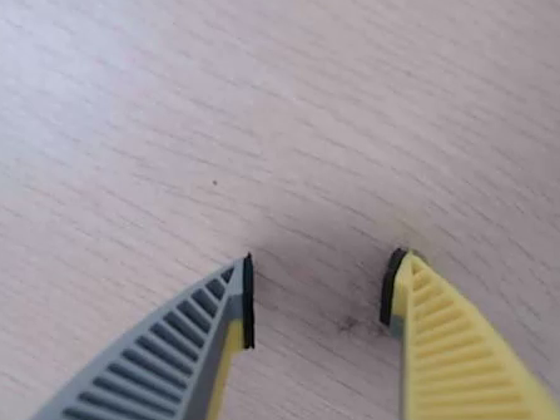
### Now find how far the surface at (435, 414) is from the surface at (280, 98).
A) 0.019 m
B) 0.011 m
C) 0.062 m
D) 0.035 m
C)

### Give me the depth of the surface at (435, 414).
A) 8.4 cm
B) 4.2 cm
A)

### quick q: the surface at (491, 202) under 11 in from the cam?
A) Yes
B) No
A)

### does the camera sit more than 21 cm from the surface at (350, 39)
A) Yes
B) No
B)

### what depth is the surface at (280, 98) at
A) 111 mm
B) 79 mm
A)

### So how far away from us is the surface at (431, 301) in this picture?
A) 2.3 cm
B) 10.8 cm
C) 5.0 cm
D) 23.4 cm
B)

